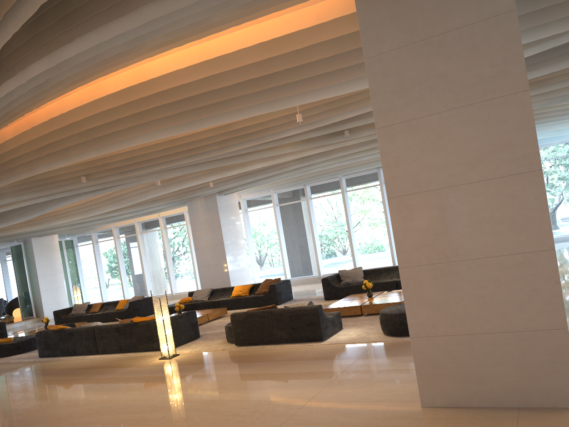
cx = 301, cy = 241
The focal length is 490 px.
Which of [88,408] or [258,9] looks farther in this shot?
[88,408]

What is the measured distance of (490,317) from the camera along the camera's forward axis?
13.3 feet

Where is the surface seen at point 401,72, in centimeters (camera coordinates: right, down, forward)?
(86, -145, 422)

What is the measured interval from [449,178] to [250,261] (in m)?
15.1

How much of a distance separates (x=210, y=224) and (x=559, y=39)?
12.3 m

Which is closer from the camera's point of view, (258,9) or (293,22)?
(258,9)

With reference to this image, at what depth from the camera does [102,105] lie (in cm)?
679

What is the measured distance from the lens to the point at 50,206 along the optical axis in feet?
43.9

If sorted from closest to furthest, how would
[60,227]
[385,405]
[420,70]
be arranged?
[420,70] < [385,405] < [60,227]

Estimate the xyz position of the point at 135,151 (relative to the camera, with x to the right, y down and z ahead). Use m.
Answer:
(-3.20, -1.75, 9.52)

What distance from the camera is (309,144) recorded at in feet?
33.5

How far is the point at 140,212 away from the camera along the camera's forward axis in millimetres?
18013

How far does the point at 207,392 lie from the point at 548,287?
3994 mm

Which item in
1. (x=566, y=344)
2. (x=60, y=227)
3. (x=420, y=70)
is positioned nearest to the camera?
(x=566, y=344)

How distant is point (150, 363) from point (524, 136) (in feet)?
22.1

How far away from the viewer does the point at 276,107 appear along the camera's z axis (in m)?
7.00

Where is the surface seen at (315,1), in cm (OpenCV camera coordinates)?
(15, -246, 505)

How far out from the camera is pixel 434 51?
4.09 metres

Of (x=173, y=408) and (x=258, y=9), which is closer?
(x=258, y=9)

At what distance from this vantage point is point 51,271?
69.6 feet

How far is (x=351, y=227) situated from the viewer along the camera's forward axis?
17.1m

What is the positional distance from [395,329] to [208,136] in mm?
4778

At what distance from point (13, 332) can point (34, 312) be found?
2764mm
